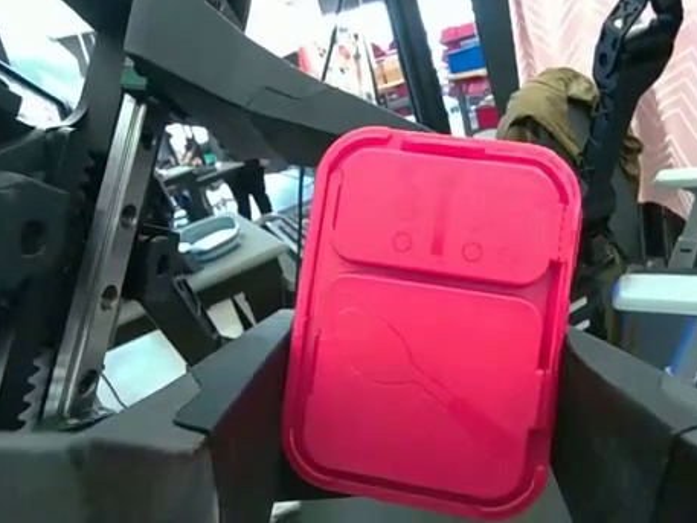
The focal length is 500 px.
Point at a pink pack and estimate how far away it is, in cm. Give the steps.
Pixel: (429, 331)
Opposite edges: (297, 305), (562, 338)
Apparent span = √((562 − 297)² + (338 − 305)²) = 267 px
Actual span ≈ 4.7 cm
Distance from the camera = focal length × actual span ÷ apparent span = 500 × 4.7 ÷ 267 = 8.8 cm
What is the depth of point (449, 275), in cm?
8.5
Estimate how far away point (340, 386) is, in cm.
8.5
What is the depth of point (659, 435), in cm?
6.0
